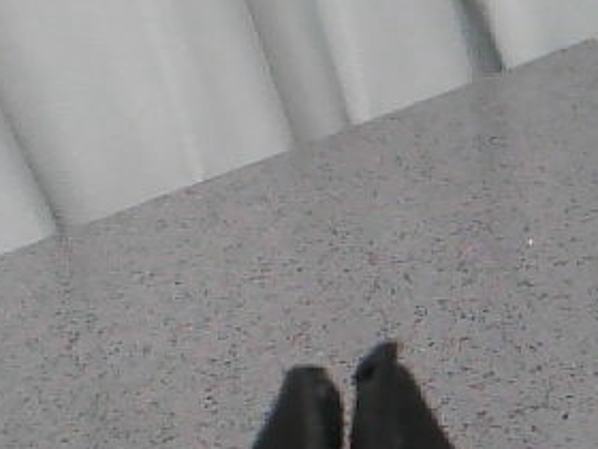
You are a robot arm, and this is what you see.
Give me the depth of point x=52, y=287. Answer in cm. Answer in a sentence.
Answer:
The range from the camera to point x=52, y=287 is 59.9 centimeters.
Guess how far point x=161, y=146 is from the lens. Answer in cm. Answer in a sentence.
Answer:
Relative to the camera, point x=161, y=146 sits at a depth of 65.9 centimeters.
Along the viewing direction, how far away is point x=33, y=114, in cm? Answer in a sentence.
Answer:
Point x=33, y=114 has a depth from the camera of 64.2 centimeters.
distance camera point x=355, y=189
Answer in cm. Answer in a sentence.
Answer:
In camera coordinates, point x=355, y=189 has a depth of 61.4 centimeters.
Along the viewing direction, how far away is point x=385, y=22, in cm? Answer in a sentence.
Answer:
The image puts point x=385, y=22 at a depth of 66.1 centimeters.
Hey, which is nearer the camera, point x=159, y=413 or point x=588, y=103? Answer in a sentence.
Answer:
Of point x=588, y=103 and point x=159, y=413, the one nearer the lens is point x=159, y=413.
